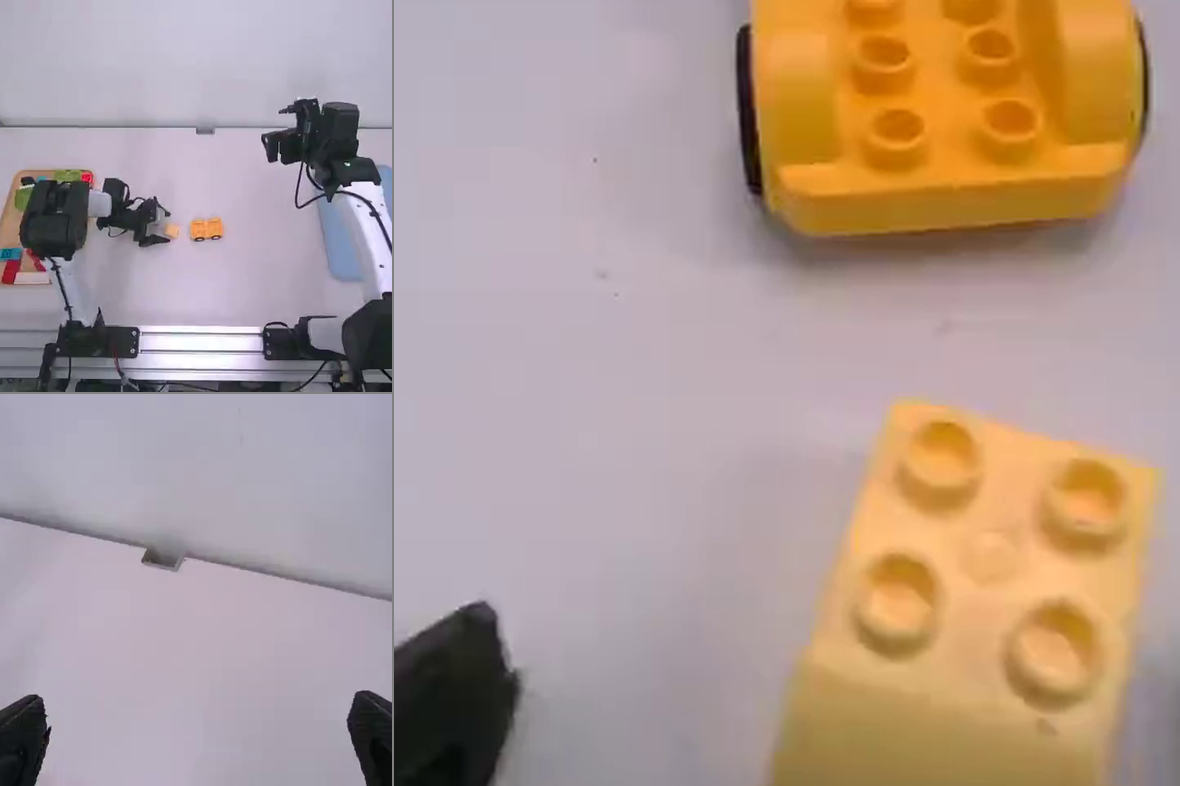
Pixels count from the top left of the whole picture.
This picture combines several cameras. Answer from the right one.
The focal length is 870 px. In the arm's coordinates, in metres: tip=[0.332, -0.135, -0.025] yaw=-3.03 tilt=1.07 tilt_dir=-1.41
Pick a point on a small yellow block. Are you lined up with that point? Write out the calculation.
Small yellow block: pixel (973, 649)
Going straight down, the gripper lands at: (869, 649)
Error right in the picture ≈ 0.011 m
Error up in the picture ≈ -0.004 m
Picture right, in the arm's axes = (cos(yaw), sin(yaw)) = (cos(-3.03), sin(-3.03)) = (-0.994, -0.111)
Picture up, in the arm's axes = (-sin(yaw), cos(yaw)) = (0.111, -0.994)
Move = error right × picture right + error up × picture up = 0.011 × (-0.994, -0.111) + (-0.004) × (0.111, -0.994) = (-0.011, 0.003) m
Goal = tip + move = (0.332, -0.135) + (-0.011, 0.003) = (0.321, -0.132) m
Distance to move = √((-0.011)² + 0.003²) = 0.011 m
Lined up (within 0.02 m)? 0.011 < 0.02, so yes
